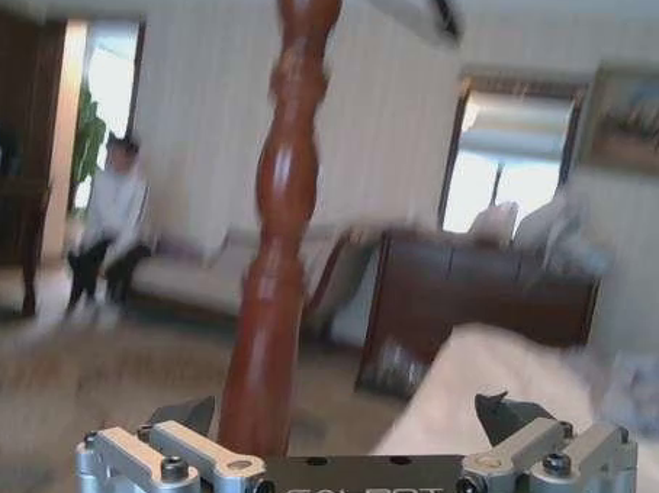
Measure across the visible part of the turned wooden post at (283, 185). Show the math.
Real span ≈ 7.3 cm
Opposite edges: (256, 182), (315, 189)
Span in the image = sqrt((315 - 256)^2 + (189 - 182)^2) = 59 px
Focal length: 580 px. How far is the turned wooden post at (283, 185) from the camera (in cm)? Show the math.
Distance = focal length * real span / span in the image = 580 * 7.3 / 59 = 71.8 cm
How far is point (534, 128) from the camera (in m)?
3.394
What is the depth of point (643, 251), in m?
3.281
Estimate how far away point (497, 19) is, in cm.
346.1
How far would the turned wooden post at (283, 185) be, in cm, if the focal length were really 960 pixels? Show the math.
Distance = focal length * real span / span in the image = 960 * 7.3 / 59 = 118.8 cm
